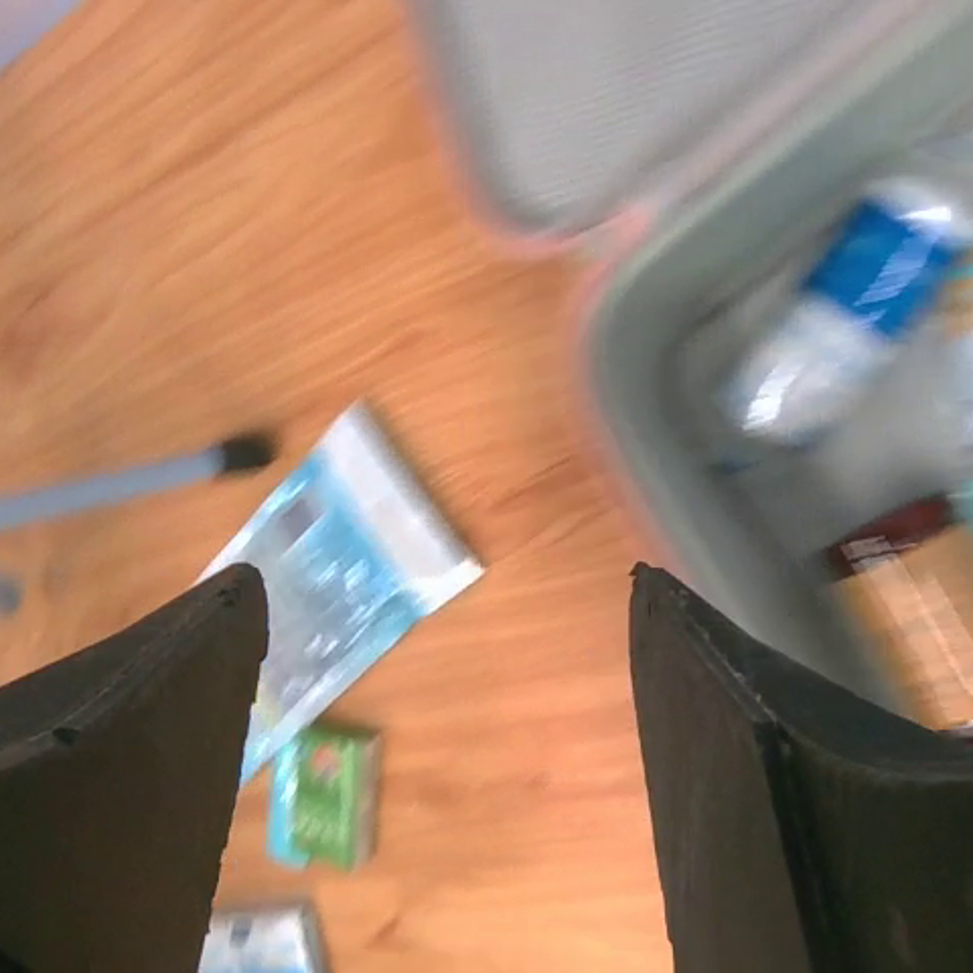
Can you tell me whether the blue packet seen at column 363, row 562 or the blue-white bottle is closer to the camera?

The blue-white bottle is closer to the camera.

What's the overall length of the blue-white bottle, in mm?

86 mm, roughly.

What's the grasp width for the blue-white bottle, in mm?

roughly 34 mm

